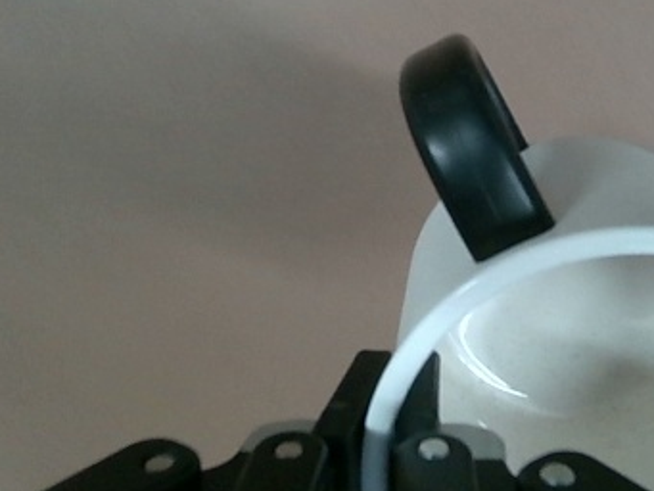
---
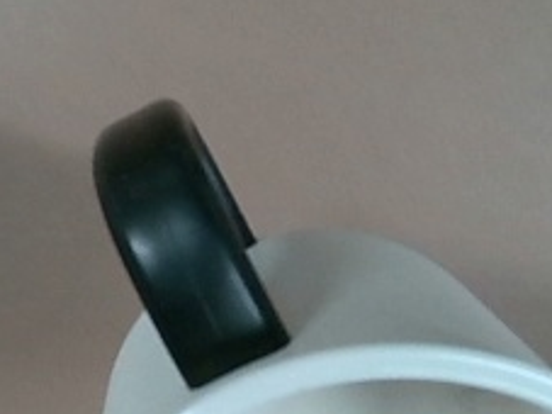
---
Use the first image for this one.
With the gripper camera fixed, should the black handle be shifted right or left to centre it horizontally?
left
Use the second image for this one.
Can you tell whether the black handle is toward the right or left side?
left
